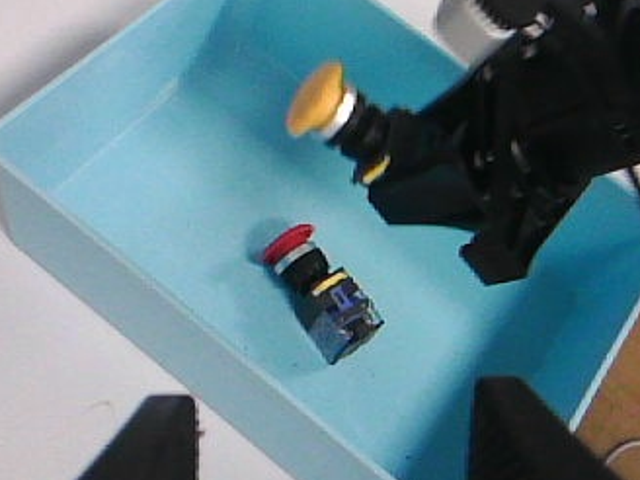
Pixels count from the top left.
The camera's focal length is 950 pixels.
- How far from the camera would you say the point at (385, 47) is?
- 58.8 cm
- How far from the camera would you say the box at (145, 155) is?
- 59.4 cm
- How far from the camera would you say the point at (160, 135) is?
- 60.3 cm
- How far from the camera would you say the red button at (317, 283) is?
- 54.5 cm
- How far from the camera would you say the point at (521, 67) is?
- 37.2 cm
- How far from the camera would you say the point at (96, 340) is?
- 53.6 cm
